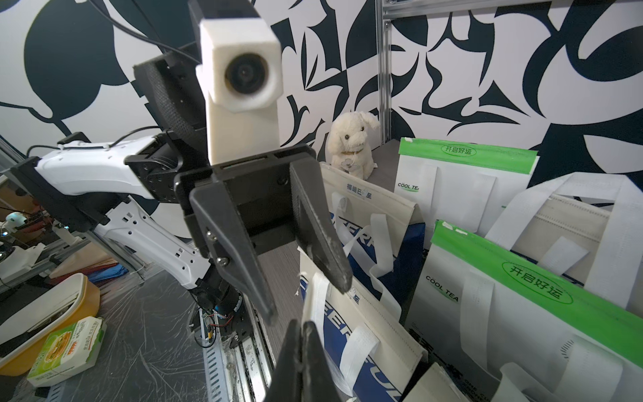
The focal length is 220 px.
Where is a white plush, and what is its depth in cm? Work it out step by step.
Location: (347, 143)
Opposite edges: (327, 139), (369, 146)
Size in the image = √((369 - 327)² + (146 - 139)²) = 43 px
Real size ≈ 13.2 cm
Depth = focal length · real size / size in the image = 220 · 13.2 / 43 = 67.5 cm
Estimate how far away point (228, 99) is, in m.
0.12
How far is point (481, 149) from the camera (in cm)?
36.2
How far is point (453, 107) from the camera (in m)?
0.66
